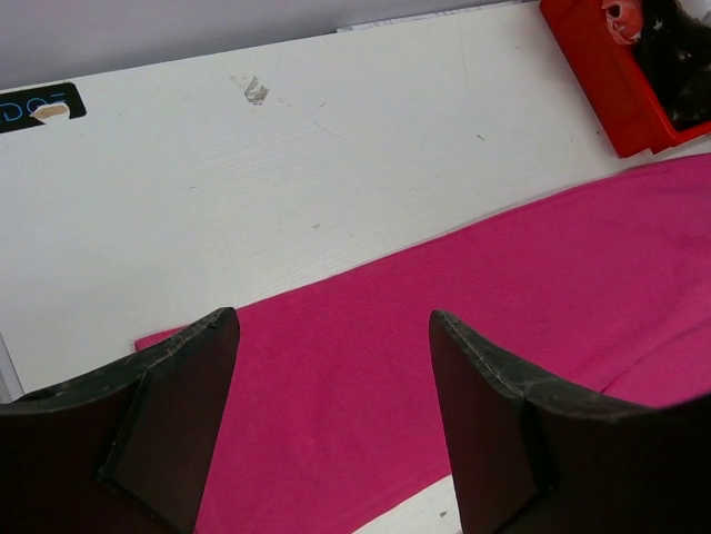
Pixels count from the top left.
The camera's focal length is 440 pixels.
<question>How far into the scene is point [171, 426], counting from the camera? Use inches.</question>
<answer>Roughly 3.8 in from the viewpoint.</answer>
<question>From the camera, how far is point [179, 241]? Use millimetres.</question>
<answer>Point [179, 241] sits about 376 mm away.</answer>
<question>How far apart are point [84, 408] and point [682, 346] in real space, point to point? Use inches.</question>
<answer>The distance is about 26.2 in.</answer>
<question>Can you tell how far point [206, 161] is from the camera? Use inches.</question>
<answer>About 15.8 in from the camera.</answer>
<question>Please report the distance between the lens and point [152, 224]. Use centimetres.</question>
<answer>It's 37.2 cm away.</answer>
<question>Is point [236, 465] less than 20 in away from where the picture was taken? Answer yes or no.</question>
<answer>Yes.</answer>
